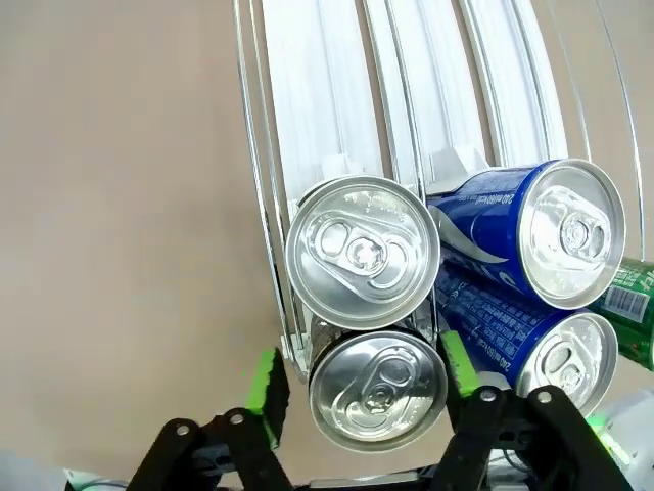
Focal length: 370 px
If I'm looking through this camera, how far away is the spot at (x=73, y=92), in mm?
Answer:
225
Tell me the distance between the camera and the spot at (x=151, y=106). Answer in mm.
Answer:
230
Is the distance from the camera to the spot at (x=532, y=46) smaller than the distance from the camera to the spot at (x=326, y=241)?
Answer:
No
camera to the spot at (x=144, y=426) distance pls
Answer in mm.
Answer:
259
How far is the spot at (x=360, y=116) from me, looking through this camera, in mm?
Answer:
229
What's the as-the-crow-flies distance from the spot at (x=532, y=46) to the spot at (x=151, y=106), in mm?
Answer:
289
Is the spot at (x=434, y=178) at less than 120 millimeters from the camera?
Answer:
No
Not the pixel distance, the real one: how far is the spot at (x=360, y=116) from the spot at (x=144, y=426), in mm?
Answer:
292
